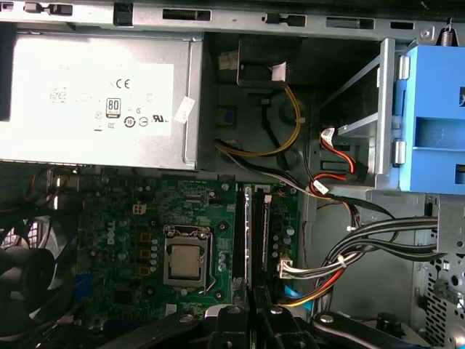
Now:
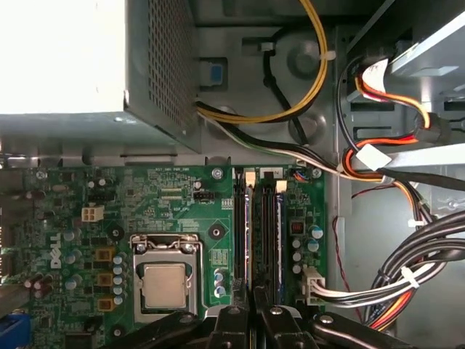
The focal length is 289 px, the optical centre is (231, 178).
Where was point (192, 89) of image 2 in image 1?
[213, 130]
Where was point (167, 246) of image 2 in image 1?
[188, 234]
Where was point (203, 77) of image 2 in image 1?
[219, 119]
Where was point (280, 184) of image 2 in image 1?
[267, 197]
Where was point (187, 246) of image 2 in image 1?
[202, 234]
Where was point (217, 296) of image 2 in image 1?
[220, 270]
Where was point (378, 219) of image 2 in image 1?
[335, 225]
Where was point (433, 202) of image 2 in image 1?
[362, 215]
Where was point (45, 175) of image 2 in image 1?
[107, 180]
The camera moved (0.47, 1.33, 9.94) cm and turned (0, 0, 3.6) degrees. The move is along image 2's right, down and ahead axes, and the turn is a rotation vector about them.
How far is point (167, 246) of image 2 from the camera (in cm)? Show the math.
In image 1: (188, 234)
Lens distortion: small
With the camera's turn undone = (188, 234) rotated by (0, 0, -3.6) degrees = (192, 237)
Disparity in x = 192 - 167 = 25 px
Pixels from centre = 192 - 231 = -39 px
Depth = (focal length * move right - pixels from centre * move ahead) / disparity = (289 * 0.47 - (-39) * 9.94) / 25 = (135.83 - (-387.66)) / 25 = 523.49 / 25 = 20.9 cm
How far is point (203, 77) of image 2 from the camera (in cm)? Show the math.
In image 1: (219, 119)
Lens distortion: small
With the camera's turn undone = (219, 119) rotated by (0, 0, -3.6) degrees = (215, 120)
Disparity in y = 120 - 77 = 43 px
Pixels from centre = 120 - 178 = -58 px
Depth = (focal length * move down - pixels from centre * move ahead) / disparity = (289 * 1.33 - (-58) * 9.94) / 43 = (384.37 - (-576.52)) / 43 = 960.89 / 43 = 22.3 cm
